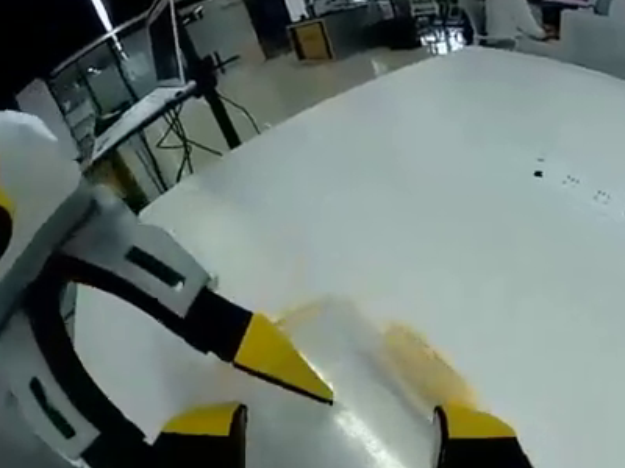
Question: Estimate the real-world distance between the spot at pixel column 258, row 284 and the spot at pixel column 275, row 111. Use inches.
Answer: 120.7 inches

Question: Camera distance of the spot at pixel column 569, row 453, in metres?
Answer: Somewhere near 0.120 metres.

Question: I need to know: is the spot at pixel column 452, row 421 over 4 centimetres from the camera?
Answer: Yes.

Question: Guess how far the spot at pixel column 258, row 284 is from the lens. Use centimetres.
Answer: 32.2 centimetres, roughly.

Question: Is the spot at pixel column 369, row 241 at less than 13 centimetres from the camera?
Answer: No.

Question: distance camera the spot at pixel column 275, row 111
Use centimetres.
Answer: Looks like 309.6 centimetres.

